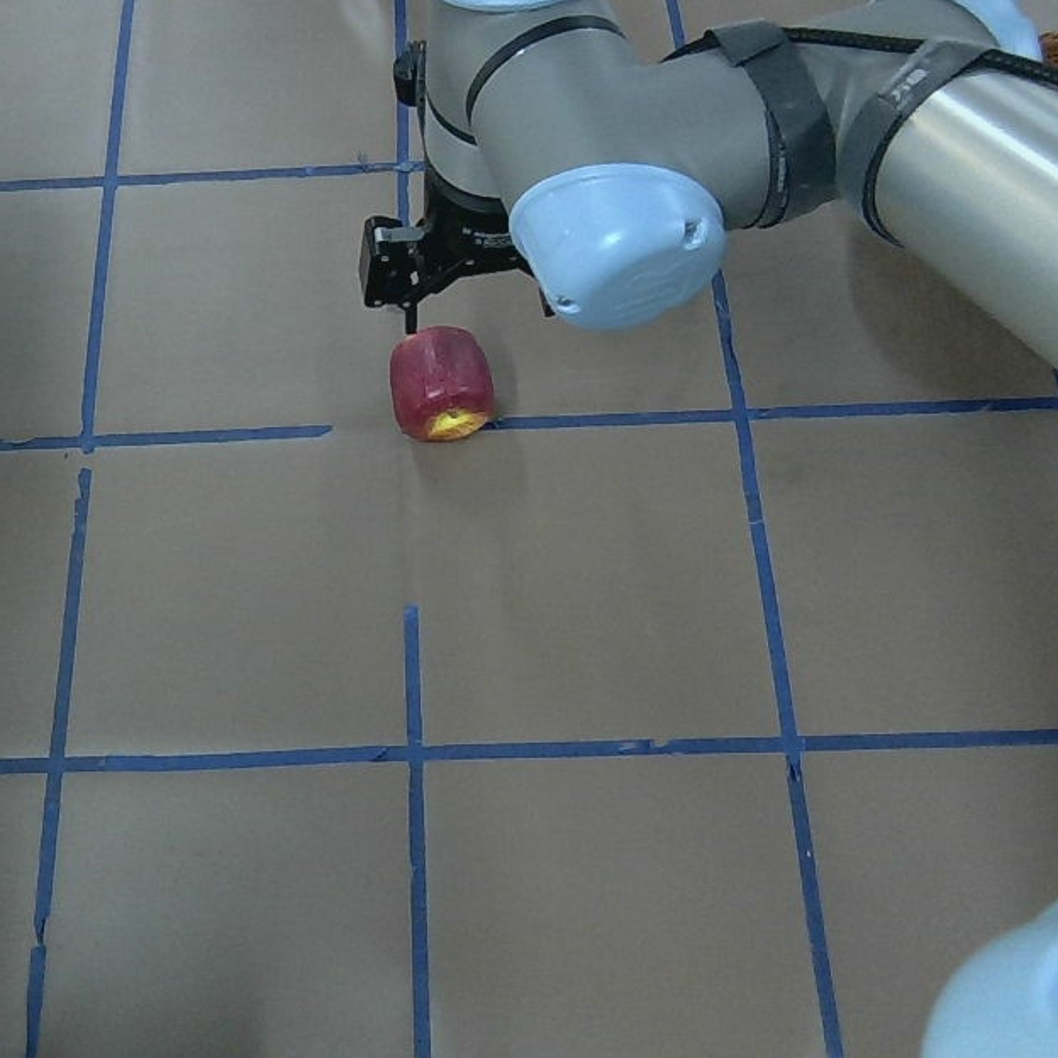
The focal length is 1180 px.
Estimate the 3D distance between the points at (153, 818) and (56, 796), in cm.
6.9
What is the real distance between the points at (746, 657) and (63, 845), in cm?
47.0
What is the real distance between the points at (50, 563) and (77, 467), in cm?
7.6
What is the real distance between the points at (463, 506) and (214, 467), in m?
0.19
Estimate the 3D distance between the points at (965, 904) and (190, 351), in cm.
65.1
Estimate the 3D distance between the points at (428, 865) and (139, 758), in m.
0.20
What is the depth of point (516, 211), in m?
0.49
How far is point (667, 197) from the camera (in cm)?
45.5
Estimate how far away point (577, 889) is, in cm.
74.6
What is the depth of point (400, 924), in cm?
74.1
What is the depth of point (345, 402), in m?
0.90
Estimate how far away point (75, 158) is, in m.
1.00
